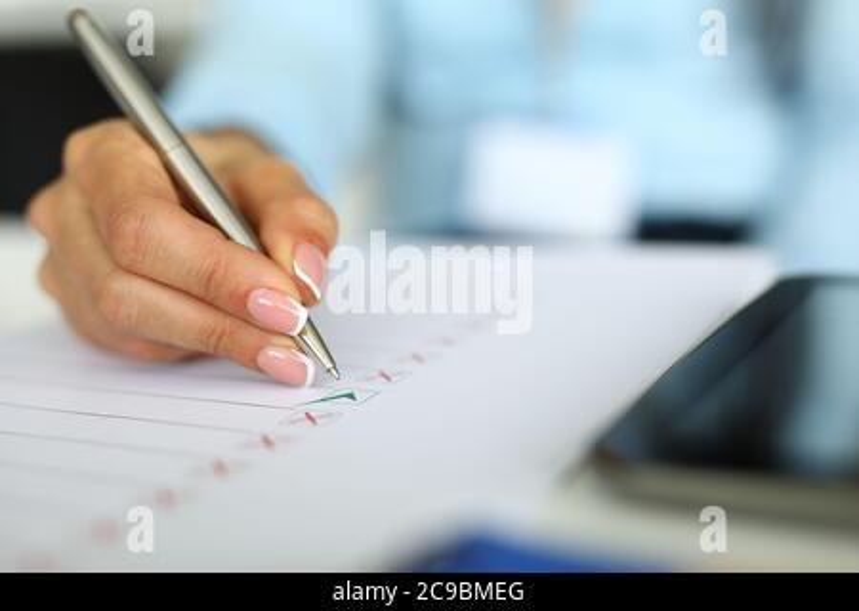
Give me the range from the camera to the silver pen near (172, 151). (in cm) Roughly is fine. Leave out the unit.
43
